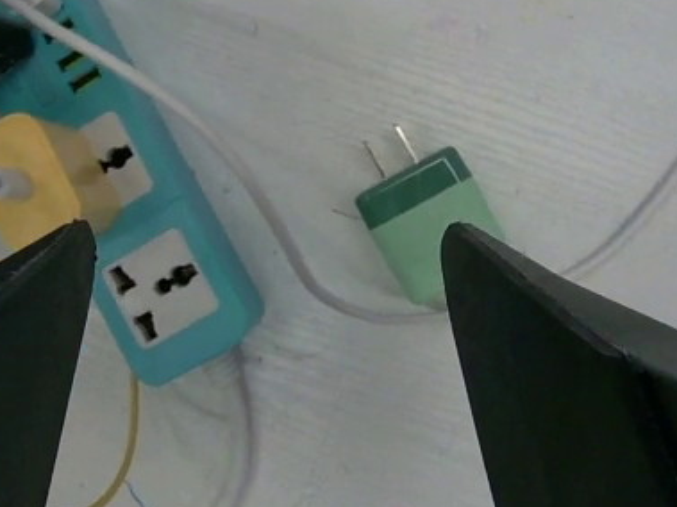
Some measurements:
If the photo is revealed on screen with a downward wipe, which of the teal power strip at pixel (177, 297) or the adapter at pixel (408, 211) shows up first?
The adapter.

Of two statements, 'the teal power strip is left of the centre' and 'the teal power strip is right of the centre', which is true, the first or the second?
The first.

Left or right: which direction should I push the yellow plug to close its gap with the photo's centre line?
Right.

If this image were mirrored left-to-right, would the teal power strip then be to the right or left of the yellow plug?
Left.

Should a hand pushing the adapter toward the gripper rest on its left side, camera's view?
No.

